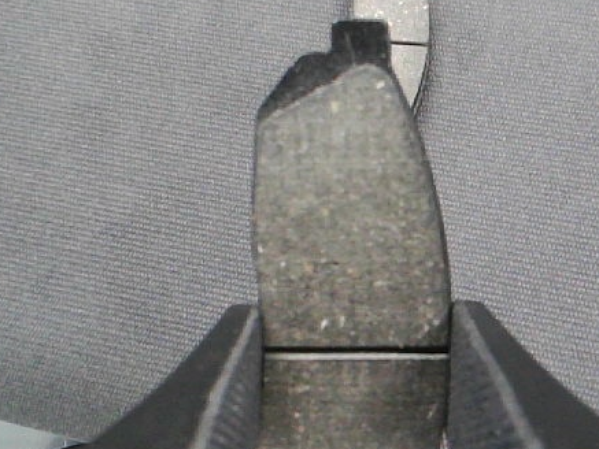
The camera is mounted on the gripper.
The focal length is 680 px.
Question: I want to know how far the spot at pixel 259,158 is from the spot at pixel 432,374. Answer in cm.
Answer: 4.8 centimetres

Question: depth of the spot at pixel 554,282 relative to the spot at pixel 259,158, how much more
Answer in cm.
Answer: 14.5 centimetres

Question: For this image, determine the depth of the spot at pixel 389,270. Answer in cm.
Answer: 11.7 centimetres

